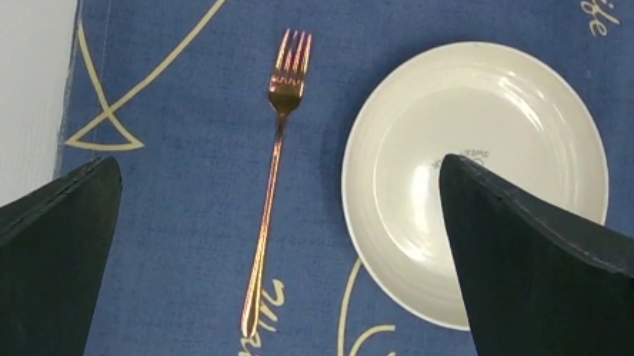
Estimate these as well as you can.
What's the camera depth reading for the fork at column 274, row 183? 15.3 in
